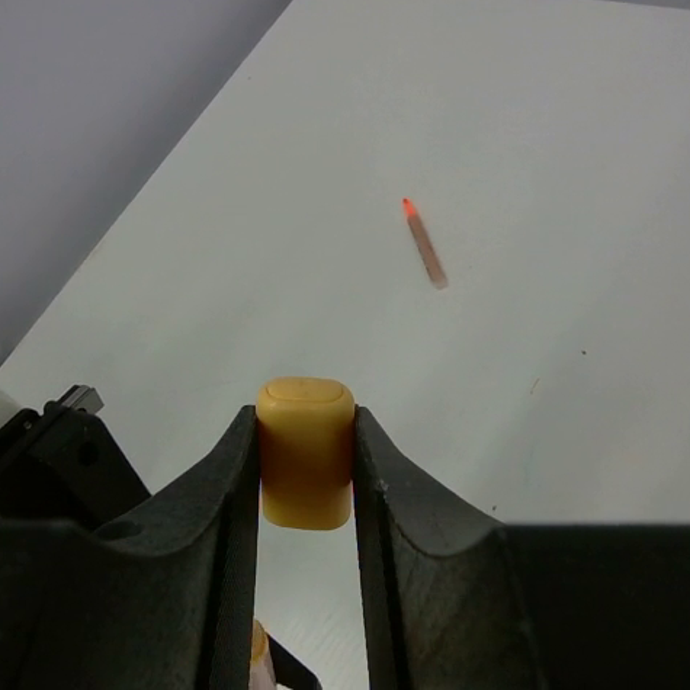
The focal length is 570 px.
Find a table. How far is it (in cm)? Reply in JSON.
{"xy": [607, 356], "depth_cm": 42.4}
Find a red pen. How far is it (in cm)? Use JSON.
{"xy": [424, 243], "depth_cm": 51.7}
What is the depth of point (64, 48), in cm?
61.6
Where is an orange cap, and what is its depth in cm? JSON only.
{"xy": [305, 451], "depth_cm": 13.3}
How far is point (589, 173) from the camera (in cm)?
49.3
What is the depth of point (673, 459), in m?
0.38
